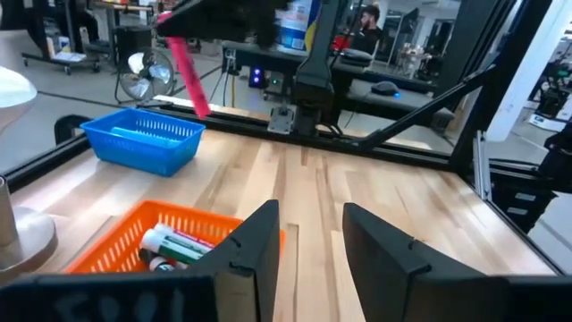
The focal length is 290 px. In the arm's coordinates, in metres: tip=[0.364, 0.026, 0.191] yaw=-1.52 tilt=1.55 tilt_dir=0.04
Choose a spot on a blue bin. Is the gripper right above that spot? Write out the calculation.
Blue bin: at (139, 155)
Going straight down, the gripper lands: below the image
Offset right in the image ≈ -0.216 m
Offset up in the image ≈ 0.312 m
Image right, in the arm's axes = (cos(yaw), sin(yaw)) = (cos(-1.52), sin(-1.52)) = (0.051, -0.999)
Image up, in the arm's axes = (-sin(yaw), cos(yaw)) = (0.999, 0.051)
Move = offset right * image right + offset up * image up = -0.216 * (0.051, -0.999) + 0.312 * (0.999, 0.051) = (0.301, 0.232) m
New position = tip + move = (0.364, 0.026) + (0.301, 0.232) = (0.665, 0.258) m
Distance to move = sqrt(0.301^2 + 0.232^2) = 0.380 m
Lined up (within 0.02 m)? 0.380 >= 0.02, so no
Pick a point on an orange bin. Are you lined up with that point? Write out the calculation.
Orange bin: at (110, 256)
Going straight down, the gripper lands: below the image
Offset right in the image ≈ -0.143 m
Offset up in the image ≈ 0.103 m
Image right, in the arm's axes = (cos(yaw), sin(yaw)) = (cos(-1.52), sin(-1.52)) = (0.051, -0.999)
Image up, in the arm's axes = (-sin(yaw), cos(yaw)) = (0.999, 0.051)
Move = offset right * image right + offset up * image up = -0.143 * (0.051, -0.999) + 0.103 * (0.999, 0.051) = (0.096, 0.148) m
New position = tip + move = (0.364, 0.026) + (0.096, 0.148) = (0.460, 0.174) m
Distance to move = sqrt(0.096^2 + 0.148^2) = 0.176 m
Lined up (within 0.02 m)? 0.176 >= 0.02, so no
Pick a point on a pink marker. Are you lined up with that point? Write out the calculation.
Pink marker: at (175, 41)
Going straight down, the gripper lands: below the image
Offset right in the image ≈ -0.131 m
Offset up in the image ≈ 0.213 m
Image right, in the arm's axes = (cos(yaw), sin(yaw)) = (cos(-1.52), sin(-1.52)) = (0.051, -0.999)
Image up, in the arm's axes = (-sin(yaw), cos(yaw)) = (0.999, 0.051)
Move = offset right * image right + offset up * image up = -0.131 * (0.051, -0.999) + 0.213 * (0.999, 0.051) = (0.206, 0.142) m
New position = tip + move = (0.364, 0.026) + (0.206, 0.142) = (0.570, 0.168) m
Distance to move = sqrt(0.206^2 + 0.142^2) = 0.250 m
Lined up (within 0.02 m)? 0.250 >= 0.02, so no
